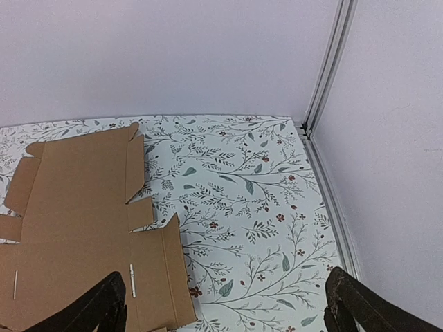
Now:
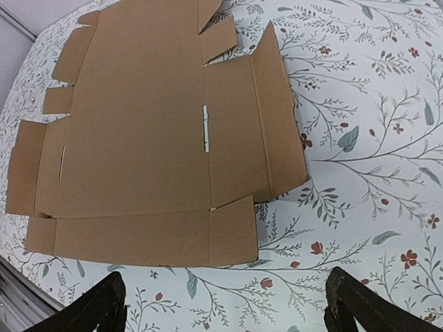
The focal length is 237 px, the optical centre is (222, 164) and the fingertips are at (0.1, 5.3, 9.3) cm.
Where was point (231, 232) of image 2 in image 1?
out of view
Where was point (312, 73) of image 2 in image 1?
[203, 244]
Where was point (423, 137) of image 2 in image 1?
[280, 280]
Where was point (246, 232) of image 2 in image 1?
out of view
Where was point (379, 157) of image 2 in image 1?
[247, 297]
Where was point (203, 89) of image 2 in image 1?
[130, 251]
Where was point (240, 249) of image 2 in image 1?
out of view
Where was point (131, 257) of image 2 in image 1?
out of view
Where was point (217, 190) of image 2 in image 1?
[142, 322]
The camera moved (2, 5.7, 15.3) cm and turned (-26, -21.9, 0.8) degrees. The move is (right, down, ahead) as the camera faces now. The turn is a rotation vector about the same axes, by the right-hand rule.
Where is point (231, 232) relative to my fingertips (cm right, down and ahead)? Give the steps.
In image 1: out of view, so can't triangulate
Estimated depth ≈ 20.3 cm
Right of the camera ≈ 0.8 cm
Down from the camera ≈ 6.0 cm
From the fingertips = (right, down, depth) − fingertips = (0.8, 6.0, 20.3) − (0.1, 5.3, 9.3) = (0.7, 0.7, 11.0) cm
Is that point where the fingertips would close? no
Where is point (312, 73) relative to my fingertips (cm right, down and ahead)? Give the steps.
In image 1: (203, 244)
Lens distortion: too large to triangulate
Estimated depth ≈ 24.4 cm
Right of the camera ≈ 10.3 cm
Down from the camera ≈ -10.4 cm
From the fingertips = (right, down, depth) − fingertips = (10.3, -10.4, 24.4) − (0.1, 5.3, 9.3) = (10.2, -15.7, 15.1) cm
Is that point where the fingertips would close? no
